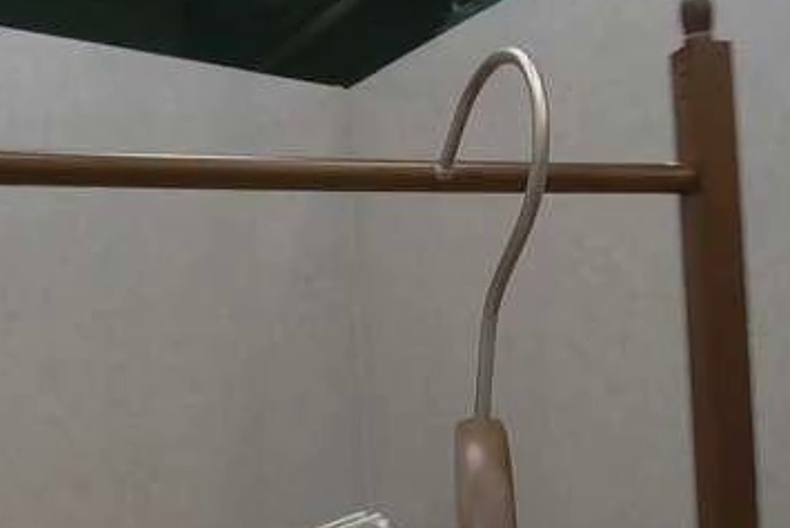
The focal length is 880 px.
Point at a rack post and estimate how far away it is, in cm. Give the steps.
Position in the image: (702, 67)
Edges: (687, 307), (747, 304)
Size in the image = √((747 − 687)² + (307 − 304)²) = 60 px
Real size ≈ 4.6 cm
Depth = focal length × real size / size in the image = 880 × 4.6 / 60 = 67.5 cm
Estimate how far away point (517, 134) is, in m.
2.169
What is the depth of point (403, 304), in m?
2.626
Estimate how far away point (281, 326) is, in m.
2.719
